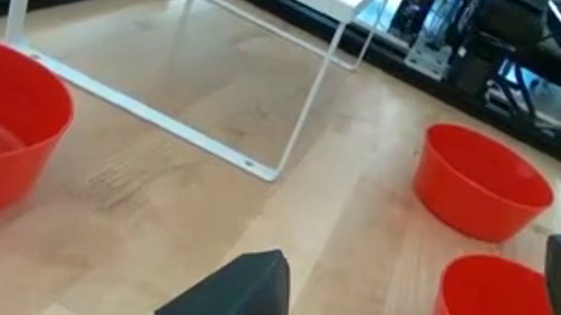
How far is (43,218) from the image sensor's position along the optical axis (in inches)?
12.72

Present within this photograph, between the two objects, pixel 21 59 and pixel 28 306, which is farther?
pixel 21 59

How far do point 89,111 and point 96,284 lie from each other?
15.7 cm

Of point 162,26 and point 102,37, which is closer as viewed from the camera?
point 102,37

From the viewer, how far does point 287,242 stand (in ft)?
1.23

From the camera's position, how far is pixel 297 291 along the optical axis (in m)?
0.34

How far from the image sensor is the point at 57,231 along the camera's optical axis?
319 mm

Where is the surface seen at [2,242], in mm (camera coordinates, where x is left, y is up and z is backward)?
(130, -40, -300)

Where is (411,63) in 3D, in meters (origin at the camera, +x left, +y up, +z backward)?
(-0.167, 0.119, -0.743)

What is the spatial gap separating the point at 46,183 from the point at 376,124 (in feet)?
1.09

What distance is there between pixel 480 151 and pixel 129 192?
12.18 inches

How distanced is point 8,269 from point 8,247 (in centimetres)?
1.5

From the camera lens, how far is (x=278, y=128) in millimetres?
502

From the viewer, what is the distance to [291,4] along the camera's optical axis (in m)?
0.77

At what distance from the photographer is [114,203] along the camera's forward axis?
351mm

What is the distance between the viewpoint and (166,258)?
0.33 metres

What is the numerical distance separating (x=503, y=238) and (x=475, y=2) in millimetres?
349

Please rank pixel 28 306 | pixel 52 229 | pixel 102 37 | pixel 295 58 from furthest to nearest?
pixel 295 58 > pixel 102 37 > pixel 52 229 > pixel 28 306

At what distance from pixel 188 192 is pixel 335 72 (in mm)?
333

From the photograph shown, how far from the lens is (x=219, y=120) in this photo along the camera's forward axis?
47.5 centimetres

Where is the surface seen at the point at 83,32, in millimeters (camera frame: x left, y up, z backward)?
(162, 105, -522)

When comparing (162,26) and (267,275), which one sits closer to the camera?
(267,275)

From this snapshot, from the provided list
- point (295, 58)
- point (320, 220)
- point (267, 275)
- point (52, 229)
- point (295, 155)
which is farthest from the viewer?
point (295, 58)
